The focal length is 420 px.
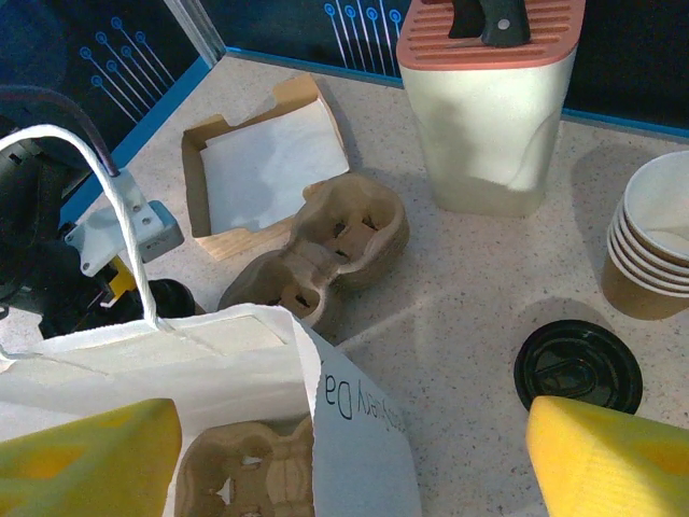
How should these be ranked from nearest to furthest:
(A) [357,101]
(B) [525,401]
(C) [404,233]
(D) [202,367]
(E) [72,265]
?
(D) [202,367]
(E) [72,265]
(B) [525,401]
(C) [404,233]
(A) [357,101]

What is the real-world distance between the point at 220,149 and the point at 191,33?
320 mm

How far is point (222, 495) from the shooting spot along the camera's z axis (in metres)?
0.395

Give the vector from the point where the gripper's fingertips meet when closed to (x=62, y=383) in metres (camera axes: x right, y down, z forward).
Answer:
(-0.166, 0.036, 0.150)

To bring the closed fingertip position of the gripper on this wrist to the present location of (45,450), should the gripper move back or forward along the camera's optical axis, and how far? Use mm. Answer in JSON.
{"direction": "back", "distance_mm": 22}

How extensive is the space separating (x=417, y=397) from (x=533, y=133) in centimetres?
25.6

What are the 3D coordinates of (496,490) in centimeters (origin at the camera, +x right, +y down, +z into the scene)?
(12.4, 18.8, 34.5)

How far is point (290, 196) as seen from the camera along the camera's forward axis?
1.821 ft

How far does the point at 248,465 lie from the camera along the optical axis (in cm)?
40.1

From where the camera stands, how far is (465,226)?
1.539ft

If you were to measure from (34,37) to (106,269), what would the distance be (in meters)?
0.524

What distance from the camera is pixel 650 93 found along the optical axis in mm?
453

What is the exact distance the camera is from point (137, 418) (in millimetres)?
80

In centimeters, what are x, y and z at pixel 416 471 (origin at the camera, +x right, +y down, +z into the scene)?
(6.2, 18.3, 36.8)

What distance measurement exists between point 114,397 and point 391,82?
544 millimetres

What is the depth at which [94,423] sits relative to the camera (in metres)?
0.078

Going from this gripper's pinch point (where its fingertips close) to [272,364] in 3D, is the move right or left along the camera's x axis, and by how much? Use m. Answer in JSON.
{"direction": "left", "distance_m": 0.046}

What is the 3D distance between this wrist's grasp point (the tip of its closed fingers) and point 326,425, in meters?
0.080

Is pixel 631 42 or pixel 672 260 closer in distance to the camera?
pixel 672 260

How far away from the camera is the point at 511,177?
15.66 inches

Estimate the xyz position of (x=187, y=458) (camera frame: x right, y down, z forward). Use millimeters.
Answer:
(-144, 177, 379)

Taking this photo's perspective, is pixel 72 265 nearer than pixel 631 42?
Yes

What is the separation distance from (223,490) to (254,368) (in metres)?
0.214

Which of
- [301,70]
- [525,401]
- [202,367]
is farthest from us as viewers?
[301,70]

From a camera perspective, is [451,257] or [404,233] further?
[451,257]

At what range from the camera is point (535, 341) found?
34.9 cm

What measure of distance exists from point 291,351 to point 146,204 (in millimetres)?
192
